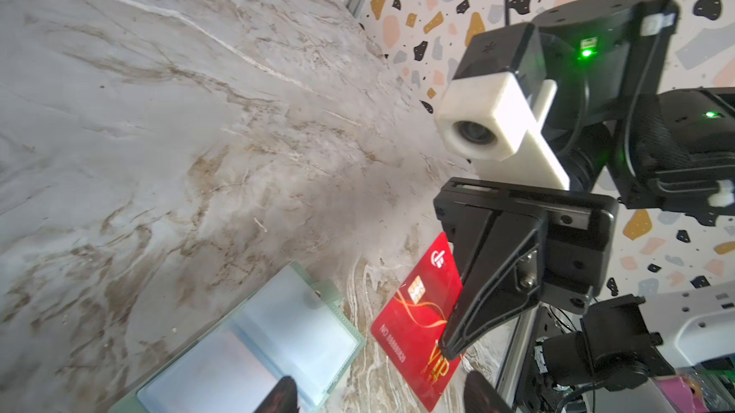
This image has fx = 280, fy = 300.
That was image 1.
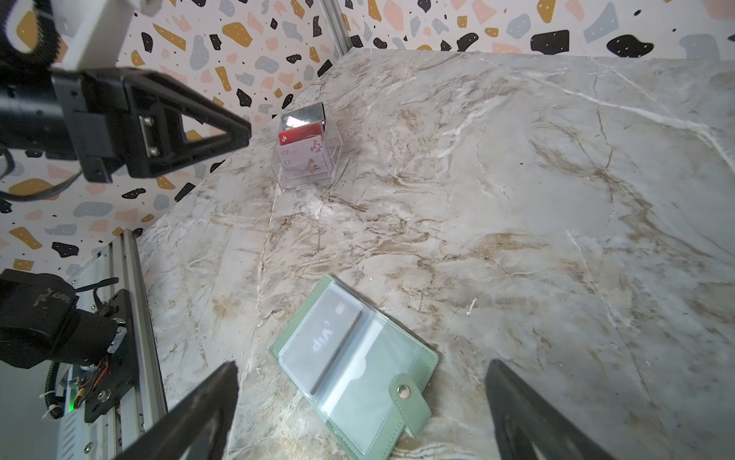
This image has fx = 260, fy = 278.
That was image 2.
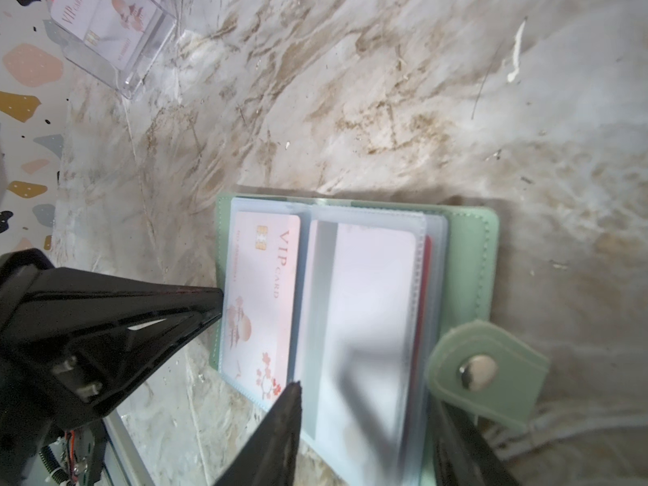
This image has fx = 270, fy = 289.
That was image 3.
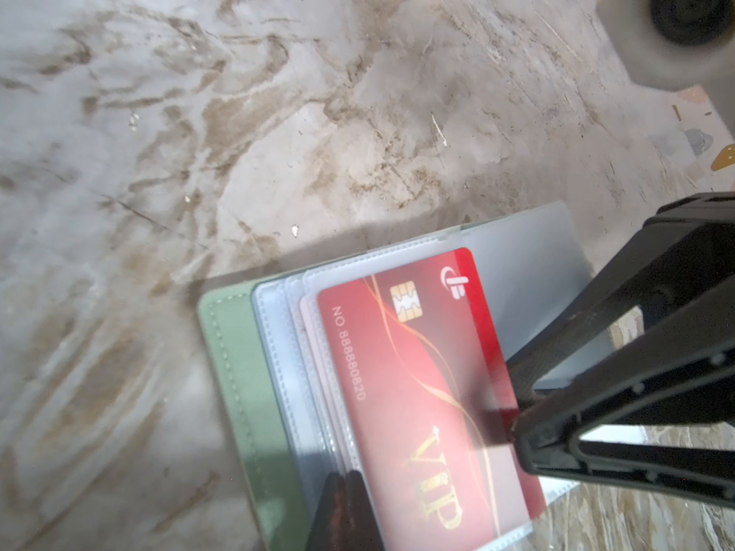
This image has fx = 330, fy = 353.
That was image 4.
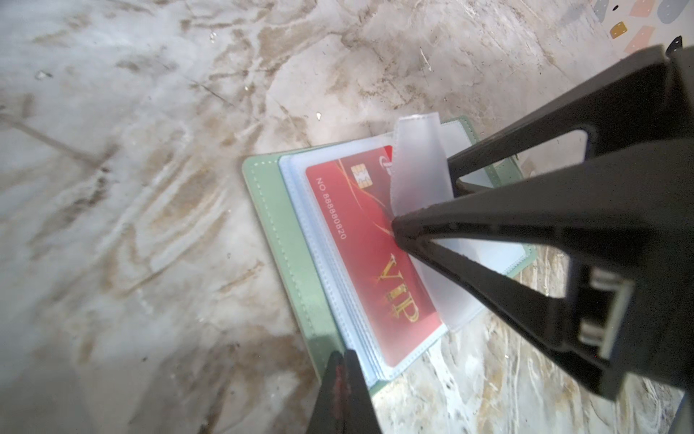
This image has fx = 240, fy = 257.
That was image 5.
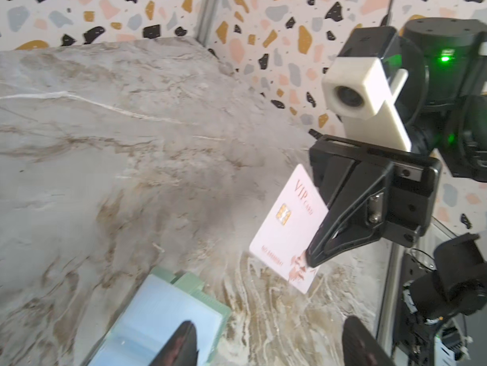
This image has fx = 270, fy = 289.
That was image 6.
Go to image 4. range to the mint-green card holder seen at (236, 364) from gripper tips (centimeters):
4.6
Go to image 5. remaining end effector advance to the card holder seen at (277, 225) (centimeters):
2.9
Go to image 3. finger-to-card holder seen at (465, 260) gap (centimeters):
5.6
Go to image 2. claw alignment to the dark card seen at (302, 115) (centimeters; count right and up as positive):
-9.8, +4.7
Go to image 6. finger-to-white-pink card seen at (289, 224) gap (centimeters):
7.2
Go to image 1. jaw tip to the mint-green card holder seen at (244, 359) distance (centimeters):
16.1
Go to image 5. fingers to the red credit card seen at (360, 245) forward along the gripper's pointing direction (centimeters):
3.1
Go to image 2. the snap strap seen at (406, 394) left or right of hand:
right
